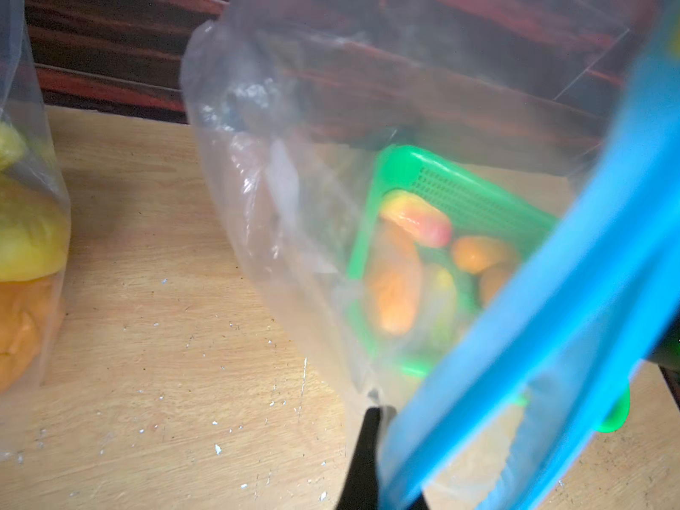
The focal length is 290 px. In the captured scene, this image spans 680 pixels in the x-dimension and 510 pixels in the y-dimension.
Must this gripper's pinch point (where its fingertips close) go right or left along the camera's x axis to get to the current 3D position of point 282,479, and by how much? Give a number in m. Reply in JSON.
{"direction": "left", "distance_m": 0.065}

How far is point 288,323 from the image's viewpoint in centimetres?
33.1

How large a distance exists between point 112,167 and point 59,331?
0.555 ft

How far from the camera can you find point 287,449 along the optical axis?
0.287 meters

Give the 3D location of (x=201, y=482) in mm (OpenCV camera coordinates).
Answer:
(-119, 186, 263)

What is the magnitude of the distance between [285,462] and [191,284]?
194 mm

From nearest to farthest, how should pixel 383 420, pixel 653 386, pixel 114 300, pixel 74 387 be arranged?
pixel 383 420 < pixel 74 387 < pixel 114 300 < pixel 653 386

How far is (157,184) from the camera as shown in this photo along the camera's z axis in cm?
36.0

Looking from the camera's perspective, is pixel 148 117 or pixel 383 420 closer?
pixel 383 420

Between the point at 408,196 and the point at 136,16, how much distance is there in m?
0.317

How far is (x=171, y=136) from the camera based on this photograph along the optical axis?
15.33 inches

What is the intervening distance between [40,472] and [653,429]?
789 millimetres

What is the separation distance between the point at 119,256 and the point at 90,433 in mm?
148

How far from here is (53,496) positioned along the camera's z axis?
0.242m

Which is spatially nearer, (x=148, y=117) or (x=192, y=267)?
(x=192, y=267)

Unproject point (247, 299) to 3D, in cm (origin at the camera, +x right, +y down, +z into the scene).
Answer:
(-10.0, 4.7, 33.4)

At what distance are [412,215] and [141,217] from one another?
0.315m

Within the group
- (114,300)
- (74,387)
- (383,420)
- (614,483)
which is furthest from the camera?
(614,483)

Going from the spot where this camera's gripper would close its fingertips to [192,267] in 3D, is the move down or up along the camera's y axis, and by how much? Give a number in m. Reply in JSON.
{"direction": "up", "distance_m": 0.038}

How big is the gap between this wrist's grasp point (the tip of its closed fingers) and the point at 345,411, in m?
0.244

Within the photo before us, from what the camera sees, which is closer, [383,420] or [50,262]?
[383,420]

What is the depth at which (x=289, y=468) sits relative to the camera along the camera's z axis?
0.281 m

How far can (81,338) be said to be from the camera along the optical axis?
0.933ft

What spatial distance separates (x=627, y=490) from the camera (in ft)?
1.186

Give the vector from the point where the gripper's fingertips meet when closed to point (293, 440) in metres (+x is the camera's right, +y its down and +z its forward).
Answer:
(-0.057, 0.122, 0.197)

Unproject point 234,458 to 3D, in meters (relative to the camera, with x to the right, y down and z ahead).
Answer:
(-0.095, 0.176, 0.275)

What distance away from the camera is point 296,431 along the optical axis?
0.965ft
